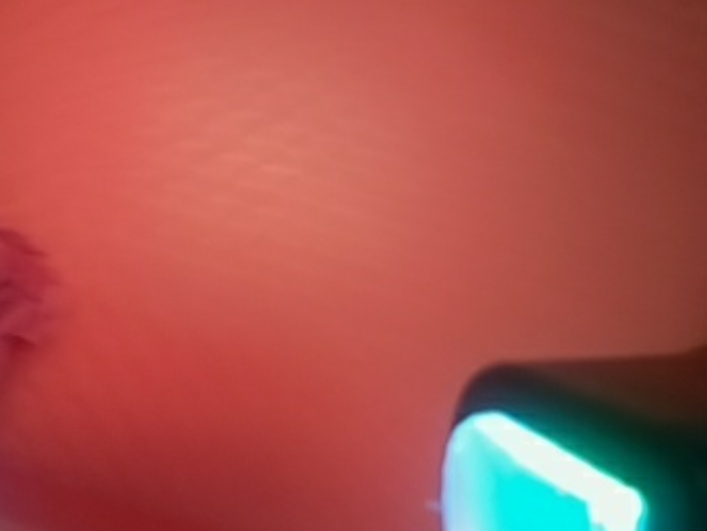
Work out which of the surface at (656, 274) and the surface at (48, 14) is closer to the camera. The surface at (48, 14).
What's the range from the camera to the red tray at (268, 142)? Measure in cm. 17.4 cm.
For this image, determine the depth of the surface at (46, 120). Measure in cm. 15.8 cm.
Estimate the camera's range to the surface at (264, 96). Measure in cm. 17.5 cm.
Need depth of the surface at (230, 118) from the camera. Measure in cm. 17.2 cm.
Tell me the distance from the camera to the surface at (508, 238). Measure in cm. 19.2 cm.
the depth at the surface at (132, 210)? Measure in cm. 16.2 cm.
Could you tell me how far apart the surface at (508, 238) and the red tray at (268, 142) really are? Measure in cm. 7.1 cm.
